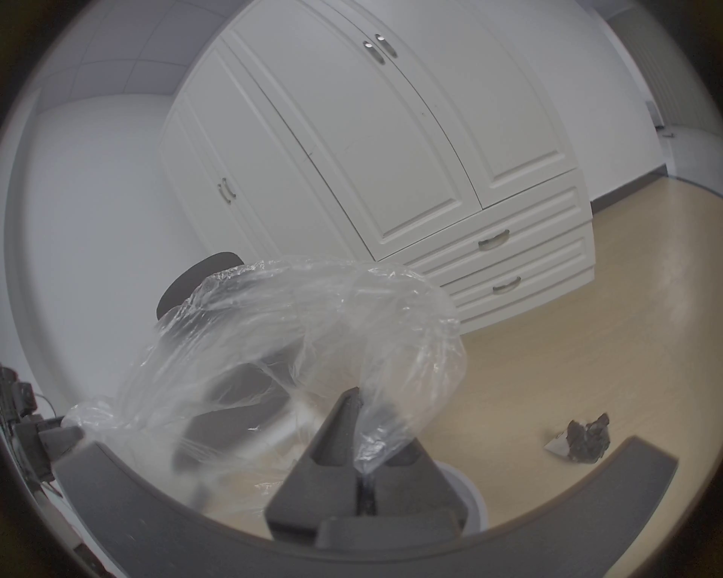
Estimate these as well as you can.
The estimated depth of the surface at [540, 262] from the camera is 0.53 meters.
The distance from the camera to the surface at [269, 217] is 0.72 meters.
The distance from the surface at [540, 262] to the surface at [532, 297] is 0.14 meters.
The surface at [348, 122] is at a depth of 0.49 meters.
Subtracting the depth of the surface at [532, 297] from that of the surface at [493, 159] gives -0.16 meters.
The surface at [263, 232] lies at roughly 0.76 meters from the camera.
